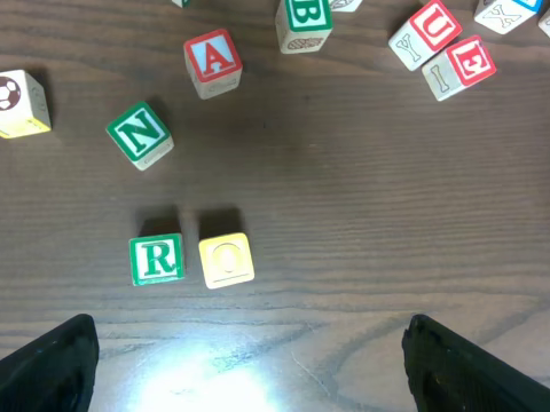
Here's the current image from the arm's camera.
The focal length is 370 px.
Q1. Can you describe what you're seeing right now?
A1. I see colorful toy blocks with letters and pictures scattered over a dark wood-grain surface, with my two black gripper fingers at the bottom corners.

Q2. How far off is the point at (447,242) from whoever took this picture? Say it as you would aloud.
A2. twenty-nine centimetres

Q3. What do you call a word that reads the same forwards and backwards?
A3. A palindrome

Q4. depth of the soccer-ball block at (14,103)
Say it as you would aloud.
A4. twenty-one centimetres

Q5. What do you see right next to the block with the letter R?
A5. A yellow-faced block is just to the right of it.

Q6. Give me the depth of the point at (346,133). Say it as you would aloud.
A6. twenty-eight centimetres

